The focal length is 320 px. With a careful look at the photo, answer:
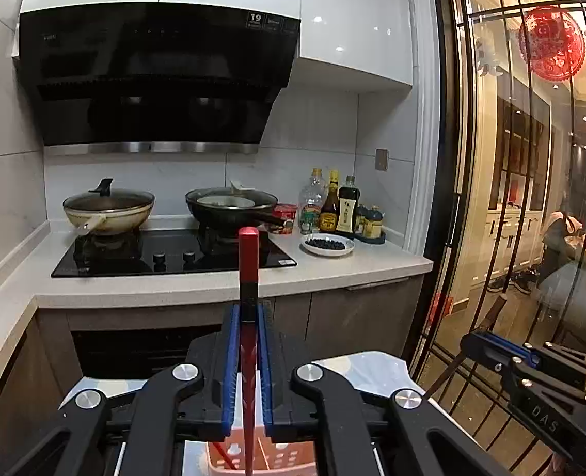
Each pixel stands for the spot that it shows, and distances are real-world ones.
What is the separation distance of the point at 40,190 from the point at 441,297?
1.653m

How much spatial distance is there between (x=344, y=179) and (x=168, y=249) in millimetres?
773

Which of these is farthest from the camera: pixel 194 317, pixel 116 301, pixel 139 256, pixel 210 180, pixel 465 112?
pixel 210 180

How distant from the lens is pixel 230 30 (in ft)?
2.619

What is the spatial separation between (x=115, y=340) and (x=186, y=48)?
87.6 cm

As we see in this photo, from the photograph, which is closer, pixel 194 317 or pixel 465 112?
pixel 194 317

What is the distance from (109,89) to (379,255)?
1.131 metres

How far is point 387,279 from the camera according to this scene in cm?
106.4

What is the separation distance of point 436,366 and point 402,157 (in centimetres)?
91.1

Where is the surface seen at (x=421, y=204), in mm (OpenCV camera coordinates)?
(511, -126, 1181)

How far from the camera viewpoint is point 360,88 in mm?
1331

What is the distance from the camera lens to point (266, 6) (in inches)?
32.04

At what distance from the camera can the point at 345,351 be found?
111.5 centimetres

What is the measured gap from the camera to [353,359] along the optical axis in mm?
662

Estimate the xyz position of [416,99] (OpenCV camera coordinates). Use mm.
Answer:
(513, -544, 1128)

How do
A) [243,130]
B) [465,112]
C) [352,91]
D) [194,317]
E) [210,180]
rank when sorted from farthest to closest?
[352,91] > [210,180] > [243,130] > [465,112] > [194,317]

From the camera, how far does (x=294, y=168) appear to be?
1449mm

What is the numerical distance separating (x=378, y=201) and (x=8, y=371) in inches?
58.02

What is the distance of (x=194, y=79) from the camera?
887 millimetres

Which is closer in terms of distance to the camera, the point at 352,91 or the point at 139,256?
the point at 139,256

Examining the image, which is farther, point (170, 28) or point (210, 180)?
point (210, 180)

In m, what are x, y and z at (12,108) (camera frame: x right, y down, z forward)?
(-0.844, -0.400, 0.629)

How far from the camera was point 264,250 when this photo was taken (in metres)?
1.089
